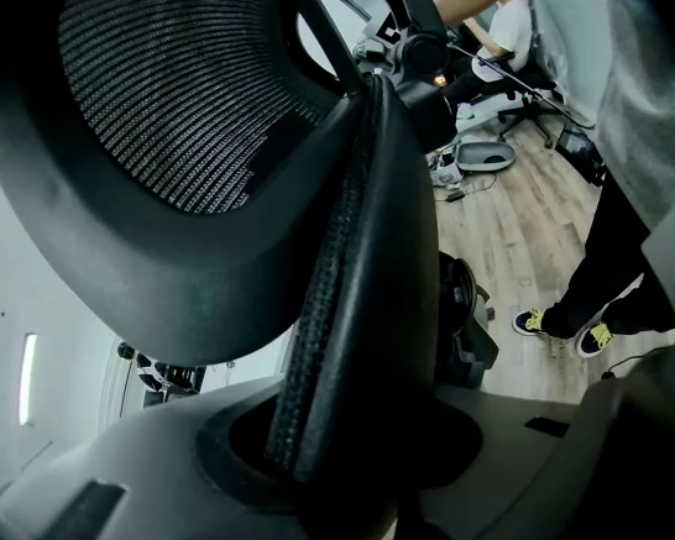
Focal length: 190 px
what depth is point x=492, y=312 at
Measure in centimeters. 74.0
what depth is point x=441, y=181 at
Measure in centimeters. 129.1
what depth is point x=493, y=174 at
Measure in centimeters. 103.4
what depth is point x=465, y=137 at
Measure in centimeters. 131.1
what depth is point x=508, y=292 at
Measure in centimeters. 73.2
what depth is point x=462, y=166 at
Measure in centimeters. 115.4
